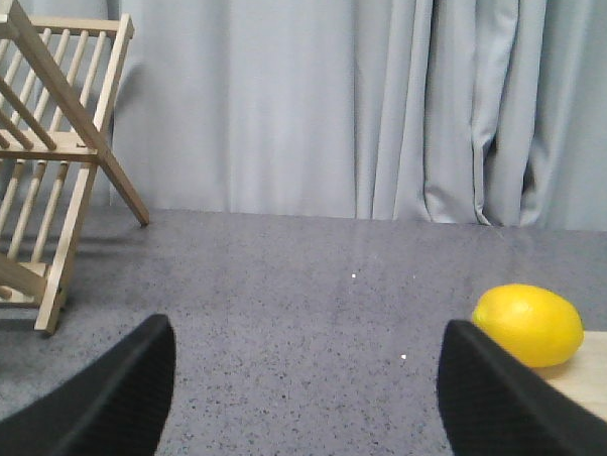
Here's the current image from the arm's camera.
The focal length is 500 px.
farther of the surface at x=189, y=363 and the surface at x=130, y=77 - the surface at x=130, y=77
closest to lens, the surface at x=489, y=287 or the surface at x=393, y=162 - the surface at x=489, y=287
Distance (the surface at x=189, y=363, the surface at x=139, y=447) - 33.5 centimetres
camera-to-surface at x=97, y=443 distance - 7.6 centimetres
